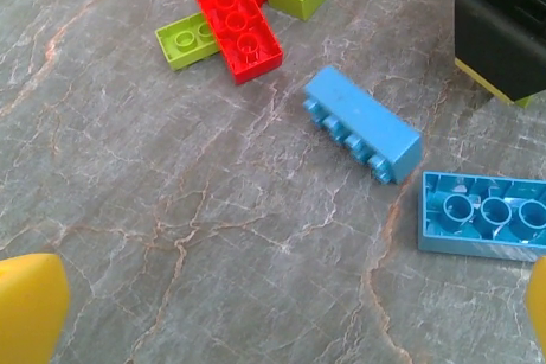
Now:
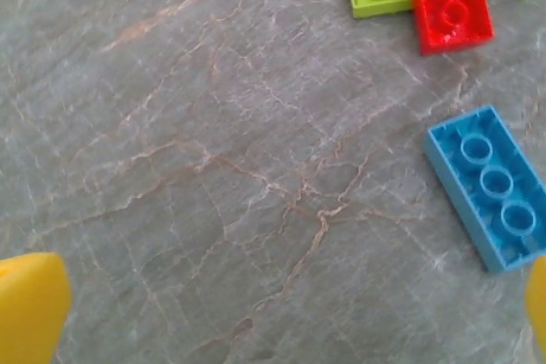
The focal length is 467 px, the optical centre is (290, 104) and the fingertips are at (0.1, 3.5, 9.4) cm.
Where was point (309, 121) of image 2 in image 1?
[152, 168]
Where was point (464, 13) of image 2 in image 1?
[256, 41]
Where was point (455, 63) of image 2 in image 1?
[264, 83]
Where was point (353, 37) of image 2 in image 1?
[177, 87]
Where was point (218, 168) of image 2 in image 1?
[76, 236]
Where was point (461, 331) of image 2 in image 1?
[315, 296]
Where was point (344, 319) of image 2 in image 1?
[216, 326]
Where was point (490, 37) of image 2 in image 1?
[283, 54]
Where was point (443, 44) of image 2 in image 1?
[247, 70]
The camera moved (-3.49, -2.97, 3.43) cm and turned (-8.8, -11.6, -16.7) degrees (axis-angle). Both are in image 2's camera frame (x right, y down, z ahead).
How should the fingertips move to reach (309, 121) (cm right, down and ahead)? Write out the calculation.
Match in image 1: (152, 168)
Lens distortion: small
Corrected for the turn = (152, 168) rotated by (8.8, 11.6, 16.7) degrees = (248, 68)
Disparity in x = 248 − 309 = -61 px
Pixels from centre = 248 − 290 = -42 px
Depth = (focal length × move right − pixels from centre × move ahead) ÷ disparity = (467 × (-3.49) − (-42) × 3.43) ÷ (-61) = (-1629.83 − (-144.06)) ÷ (-61) = -1485.77 ÷ (-61) = 24.4 cm
Right of the camera = (x − centre x) × depth ÷ focal length = (309 − 290) × 24.4 ÷ 467 = 1.0 cm
Down from the camera = (y − centre y) × depth ÷ focal length = (121 − 104) × 24.4 ÷ 467 = 0.9 cm
Offset = (right, down, depth) − fingertips = (1.0, 0.9, 24.4) − (0.1, 3.5, 9.4) = (0.9, -2.6, 15.0) cm
Would closing now pinch that exact spot? no
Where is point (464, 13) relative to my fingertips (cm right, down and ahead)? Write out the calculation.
Match in image 1: (256, 41)
Lens distortion: small
Corrected for the turn = (256, 41) rotated by (8.8, 11.6, 16.7) degrees = (382, -28)
Disparity in x = 382 − 464 = -82 px
Pixels from centre = 382 − 290 = 92 px
Depth = (focal length × move right − pixels from centre × move ahead) ÷ disparity = (467 × (-3.49) − 92 × 3.43) ÷ (-82) = (-1629.83 − 315.56) ÷ (-82) = -1945.39 ÷ (-82) = 23.7 cm
Right of the camera = (x − centre x) × depth ÷ focal length = (464 − 290) × 23.7 ÷ 467 = 8.8 cm
Down from the camera = (y − centre y) × depth ÷ focal length = (13 − 104) × 23.7 ÷ 467 = -4.6 cm
Offset = (right, down, depth) − fingertips = (8.8, -4.6, 23.7) − (0.1, 3.5, 9.4) = (8.7, -8.1, 14.3) cm
Would closing now pinch that exact spot? no
